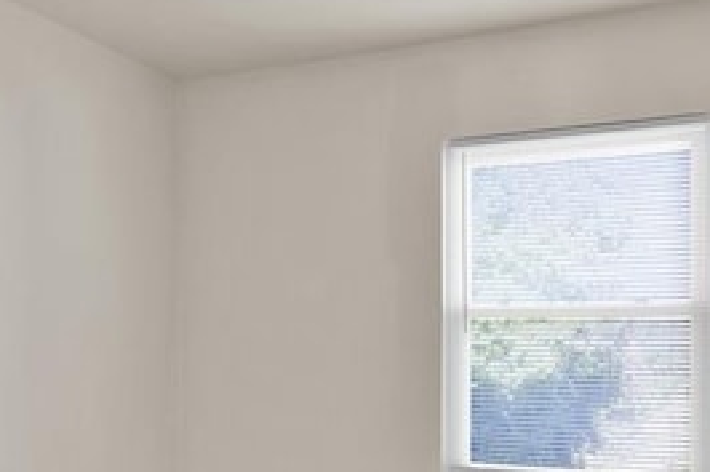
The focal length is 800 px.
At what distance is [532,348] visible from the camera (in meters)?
3.10

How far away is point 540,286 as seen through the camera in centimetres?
313

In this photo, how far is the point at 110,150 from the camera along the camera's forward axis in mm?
3507

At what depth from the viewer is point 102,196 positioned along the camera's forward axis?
3.43 m

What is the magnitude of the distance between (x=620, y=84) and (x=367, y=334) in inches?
54.6

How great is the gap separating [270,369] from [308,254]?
54 cm

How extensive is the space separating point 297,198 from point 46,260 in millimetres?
1071

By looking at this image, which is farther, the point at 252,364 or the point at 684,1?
the point at 252,364

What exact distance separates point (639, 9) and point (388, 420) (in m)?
1.84

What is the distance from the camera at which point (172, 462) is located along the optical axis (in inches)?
144

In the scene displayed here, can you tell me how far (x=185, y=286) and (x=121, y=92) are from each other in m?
0.89

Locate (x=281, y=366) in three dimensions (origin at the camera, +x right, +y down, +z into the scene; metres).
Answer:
(-0.32, 0.59, 3.51)

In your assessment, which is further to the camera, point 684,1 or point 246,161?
point 246,161

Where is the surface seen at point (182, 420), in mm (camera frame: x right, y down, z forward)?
(-813, 881, 3710)

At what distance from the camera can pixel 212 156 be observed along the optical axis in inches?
150

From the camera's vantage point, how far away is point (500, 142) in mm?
3226

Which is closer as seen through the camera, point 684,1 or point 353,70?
point 684,1

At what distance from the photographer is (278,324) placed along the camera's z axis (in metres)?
3.54

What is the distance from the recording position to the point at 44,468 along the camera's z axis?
2986 millimetres

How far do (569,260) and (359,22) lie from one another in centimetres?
122

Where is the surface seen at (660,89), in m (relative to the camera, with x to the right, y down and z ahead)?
(1.11, -0.52, 2.98)
